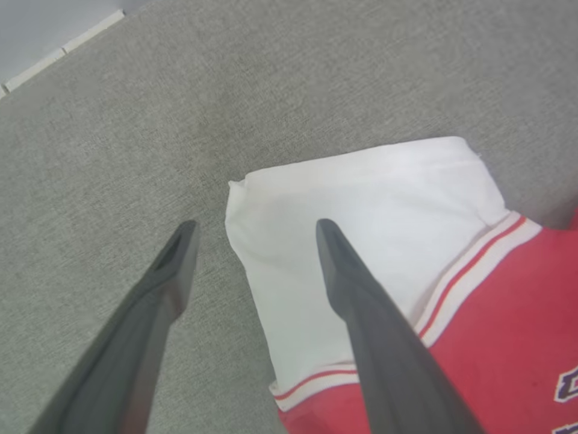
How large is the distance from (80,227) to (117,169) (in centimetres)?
3.9

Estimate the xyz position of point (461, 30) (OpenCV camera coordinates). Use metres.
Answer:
(0.104, -0.112, 0.175)

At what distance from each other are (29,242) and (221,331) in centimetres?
12.2

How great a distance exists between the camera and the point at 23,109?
0.160 meters

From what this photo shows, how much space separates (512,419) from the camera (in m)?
0.182

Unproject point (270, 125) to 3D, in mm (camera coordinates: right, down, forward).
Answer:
(-11, -52, 166)

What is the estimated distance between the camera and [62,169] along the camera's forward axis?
15.8 cm

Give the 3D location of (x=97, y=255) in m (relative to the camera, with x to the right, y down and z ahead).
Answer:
(-0.107, 0.022, 0.158)

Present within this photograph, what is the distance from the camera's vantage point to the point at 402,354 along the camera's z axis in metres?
0.065

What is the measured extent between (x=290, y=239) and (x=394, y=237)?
5.9 centimetres

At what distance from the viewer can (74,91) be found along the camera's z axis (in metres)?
0.162

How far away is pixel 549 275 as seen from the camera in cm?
17.6

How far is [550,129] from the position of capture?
0.585 feet

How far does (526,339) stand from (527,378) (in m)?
0.025

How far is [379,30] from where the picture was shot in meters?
0.172

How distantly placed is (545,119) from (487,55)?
52 millimetres

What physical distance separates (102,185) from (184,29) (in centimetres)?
10.4

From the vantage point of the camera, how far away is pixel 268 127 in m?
0.166
